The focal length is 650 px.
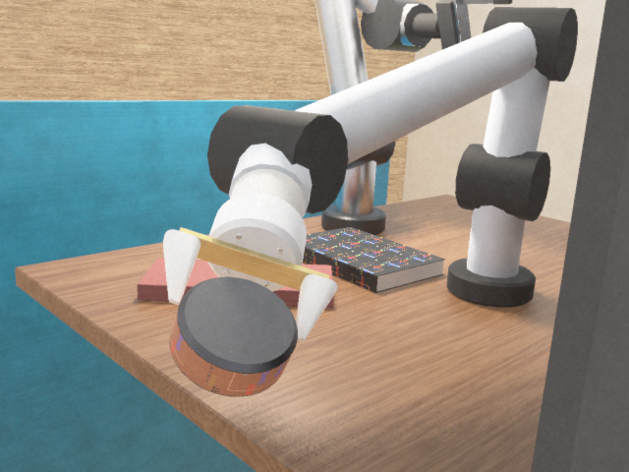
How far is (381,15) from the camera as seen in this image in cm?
116.6

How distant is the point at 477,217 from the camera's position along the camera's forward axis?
2.929ft

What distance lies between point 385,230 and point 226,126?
2.193ft

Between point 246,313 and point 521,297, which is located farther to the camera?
point 521,297

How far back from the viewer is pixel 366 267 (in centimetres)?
93.5

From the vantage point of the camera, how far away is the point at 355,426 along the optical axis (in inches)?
22.75

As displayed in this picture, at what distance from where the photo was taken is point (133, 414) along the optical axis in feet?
4.570

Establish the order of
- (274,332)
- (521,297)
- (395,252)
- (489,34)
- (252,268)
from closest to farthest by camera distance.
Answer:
(274,332) < (252,268) < (489,34) < (521,297) < (395,252)

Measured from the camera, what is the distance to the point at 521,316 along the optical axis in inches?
33.50

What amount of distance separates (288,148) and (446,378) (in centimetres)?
29.5

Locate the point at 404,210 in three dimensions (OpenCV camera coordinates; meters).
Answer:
(0.199, -0.056, 1.422)

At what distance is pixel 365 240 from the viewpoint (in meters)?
1.078

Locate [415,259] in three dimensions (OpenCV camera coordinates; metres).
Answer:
(0.155, 0.036, 0.989)

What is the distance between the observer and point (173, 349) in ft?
1.439

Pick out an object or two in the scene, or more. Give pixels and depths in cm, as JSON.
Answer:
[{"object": "book", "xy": [370, 259], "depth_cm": 97.8}, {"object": "can", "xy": [232, 336], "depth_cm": 43.1}]

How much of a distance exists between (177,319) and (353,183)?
794mm

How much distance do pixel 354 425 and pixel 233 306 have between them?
199mm

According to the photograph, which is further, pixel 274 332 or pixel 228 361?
pixel 274 332
